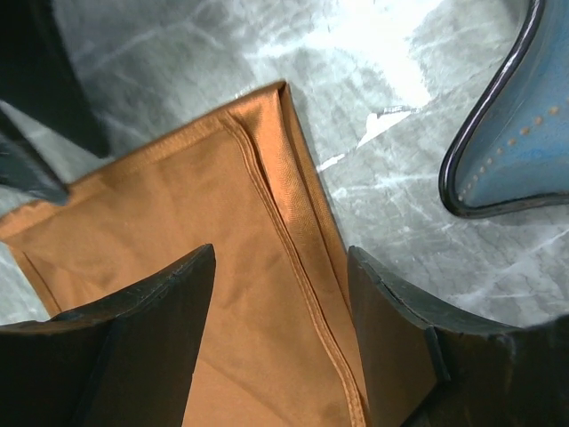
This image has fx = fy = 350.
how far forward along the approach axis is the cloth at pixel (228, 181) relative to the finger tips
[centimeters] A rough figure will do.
6 centimeters

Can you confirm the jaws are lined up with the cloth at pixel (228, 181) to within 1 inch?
no

